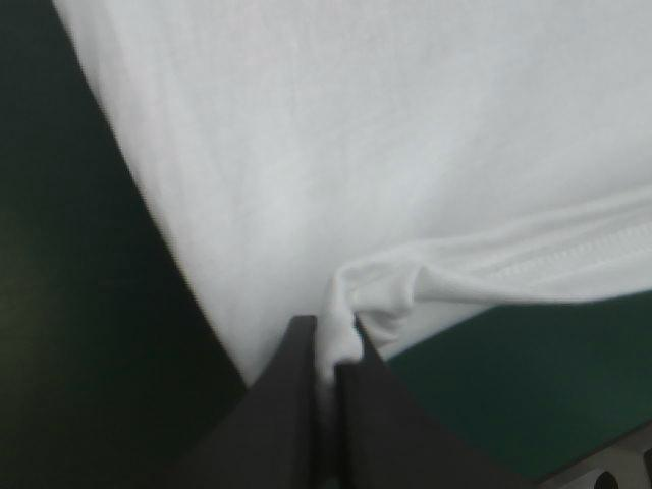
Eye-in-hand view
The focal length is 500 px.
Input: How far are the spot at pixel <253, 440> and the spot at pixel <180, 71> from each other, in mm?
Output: Roughly 101 millimetres in a straight line.
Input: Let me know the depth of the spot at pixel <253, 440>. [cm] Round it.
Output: I'd estimate 7 centimetres.
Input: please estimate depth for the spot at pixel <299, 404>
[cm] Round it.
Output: Its depth is about 8 centimetres.
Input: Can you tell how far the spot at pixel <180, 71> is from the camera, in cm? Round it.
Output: Looks like 14 centimetres.
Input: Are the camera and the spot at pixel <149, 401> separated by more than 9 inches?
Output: No
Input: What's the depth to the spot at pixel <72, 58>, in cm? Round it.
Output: I'd estimate 13 centimetres.
